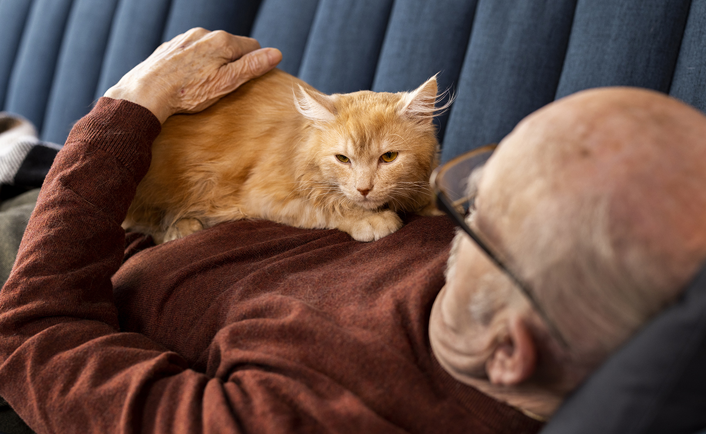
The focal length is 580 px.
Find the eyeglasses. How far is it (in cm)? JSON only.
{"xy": [463, 202], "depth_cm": 36.4}
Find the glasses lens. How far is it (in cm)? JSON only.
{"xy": [461, 177], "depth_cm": 35.3}
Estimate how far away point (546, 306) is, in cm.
29.2
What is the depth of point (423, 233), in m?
0.47
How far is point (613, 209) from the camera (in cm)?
27.0
